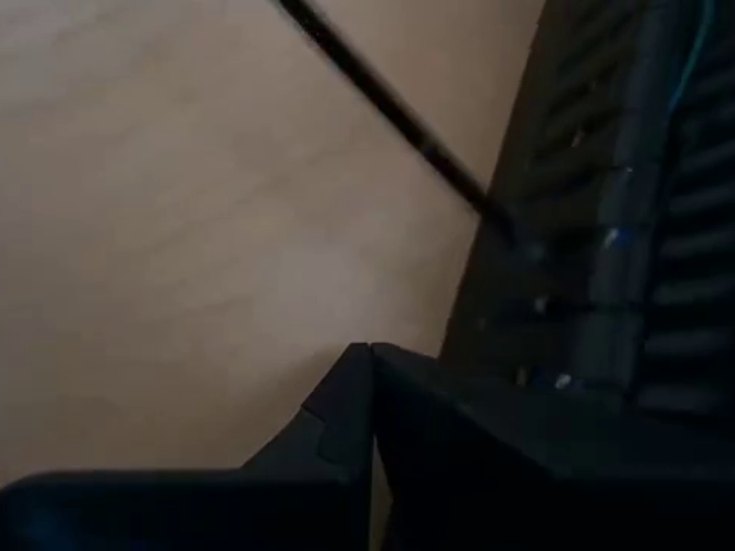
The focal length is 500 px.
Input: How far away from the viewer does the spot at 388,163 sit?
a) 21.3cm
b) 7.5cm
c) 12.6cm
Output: c)
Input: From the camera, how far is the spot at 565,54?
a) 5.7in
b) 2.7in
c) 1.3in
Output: a)
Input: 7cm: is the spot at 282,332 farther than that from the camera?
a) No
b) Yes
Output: b)
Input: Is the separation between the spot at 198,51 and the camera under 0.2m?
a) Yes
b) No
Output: a)
